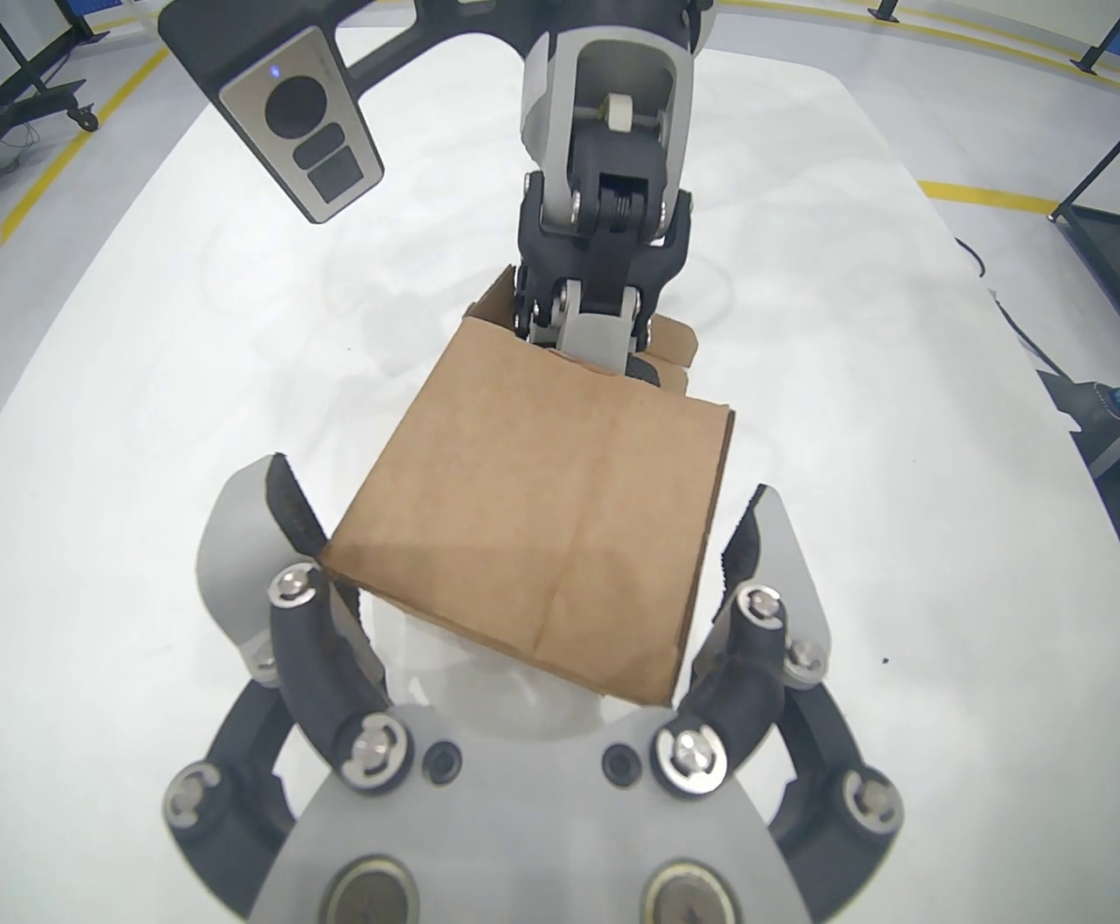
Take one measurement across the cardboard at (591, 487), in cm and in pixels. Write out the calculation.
Physical span ≈ 8.2 cm
Edge pixels: (407, 411), (707, 536)
Apparent span = sqrt((707 - 407)^2 + (536 - 411)^2) = 325 px
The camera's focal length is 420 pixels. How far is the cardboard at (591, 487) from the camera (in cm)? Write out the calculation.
Depth = focal length * physical span / apparent span = 420 * 8.2 / 325 = 10.6 cm
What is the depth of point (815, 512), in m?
0.19
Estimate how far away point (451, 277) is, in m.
0.24
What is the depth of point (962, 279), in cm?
26.9
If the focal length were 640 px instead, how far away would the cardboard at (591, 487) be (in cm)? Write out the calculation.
Depth = focal length * physical span / apparent span = 640 * 8.2 / 325 = 16.1 cm
